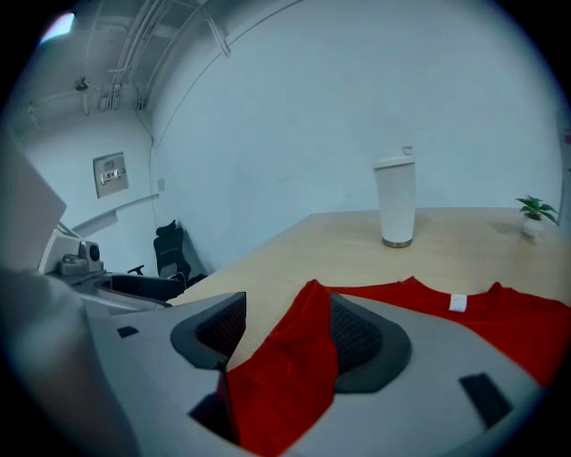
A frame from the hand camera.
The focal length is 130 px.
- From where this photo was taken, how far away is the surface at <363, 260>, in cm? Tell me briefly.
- Looks like 24.4 cm.
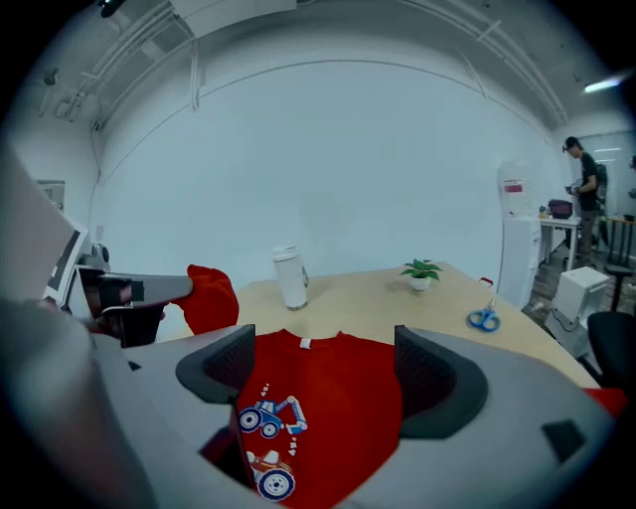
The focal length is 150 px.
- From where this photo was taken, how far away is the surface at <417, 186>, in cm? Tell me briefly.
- Looks like 71.0 cm.
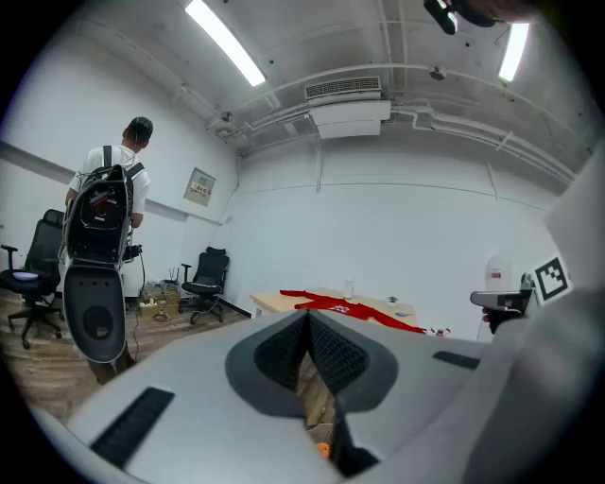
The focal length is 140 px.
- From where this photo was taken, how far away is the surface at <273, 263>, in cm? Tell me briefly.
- Looks like 197.9 cm.
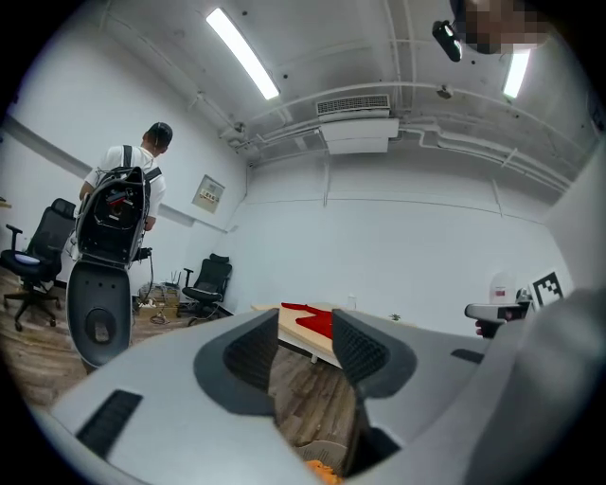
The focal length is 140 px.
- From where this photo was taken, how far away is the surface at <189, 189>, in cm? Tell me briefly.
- Looks like 174.9 cm.
